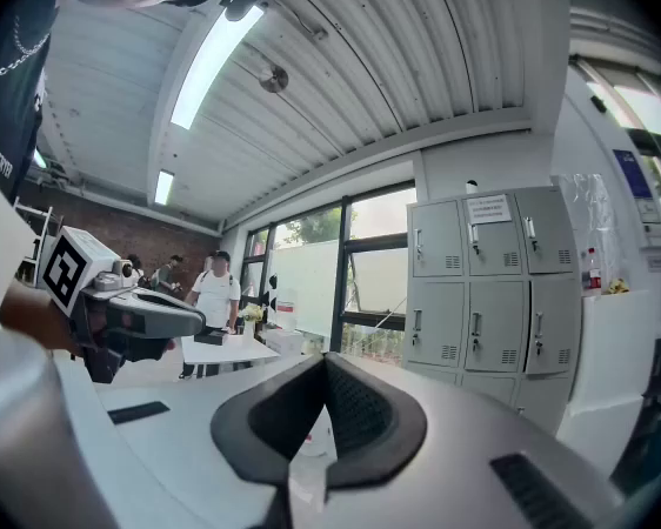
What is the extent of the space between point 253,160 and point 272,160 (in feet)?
0.843

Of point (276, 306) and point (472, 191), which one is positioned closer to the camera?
point (472, 191)

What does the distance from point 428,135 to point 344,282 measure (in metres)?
1.742

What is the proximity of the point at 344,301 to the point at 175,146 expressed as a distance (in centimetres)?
291.9

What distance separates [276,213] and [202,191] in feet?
4.772

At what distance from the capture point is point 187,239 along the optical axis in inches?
133.25

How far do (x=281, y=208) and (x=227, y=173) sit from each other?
983mm

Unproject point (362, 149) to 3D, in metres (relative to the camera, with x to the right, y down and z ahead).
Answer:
(0.362, -1.263, 1.756)

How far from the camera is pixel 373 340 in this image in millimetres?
1774

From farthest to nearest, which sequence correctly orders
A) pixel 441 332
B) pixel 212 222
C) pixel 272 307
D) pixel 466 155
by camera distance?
1. pixel 212 222
2. pixel 272 307
3. pixel 466 155
4. pixel 441 332

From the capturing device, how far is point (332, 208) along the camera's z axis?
2.417 metres

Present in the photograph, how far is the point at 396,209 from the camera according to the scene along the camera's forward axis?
1865 millimetres

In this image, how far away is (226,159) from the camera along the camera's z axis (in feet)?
6.391

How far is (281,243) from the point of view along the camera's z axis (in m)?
2.981

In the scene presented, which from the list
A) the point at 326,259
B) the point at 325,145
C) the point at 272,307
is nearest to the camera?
the point at 325,145

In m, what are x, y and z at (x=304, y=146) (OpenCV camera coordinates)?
(-0.296, -1.362, 1.819)

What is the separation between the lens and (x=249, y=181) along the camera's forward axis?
2452 millimetres

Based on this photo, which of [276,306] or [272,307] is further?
[272,307]

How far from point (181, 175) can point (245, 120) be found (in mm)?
1662

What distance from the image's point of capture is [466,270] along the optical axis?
770 mm

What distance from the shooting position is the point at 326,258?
2.289 m

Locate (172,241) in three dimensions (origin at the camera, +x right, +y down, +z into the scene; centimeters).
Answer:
(-348.4, -52.0, 311.9)

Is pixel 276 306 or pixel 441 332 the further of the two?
pixel 276 306
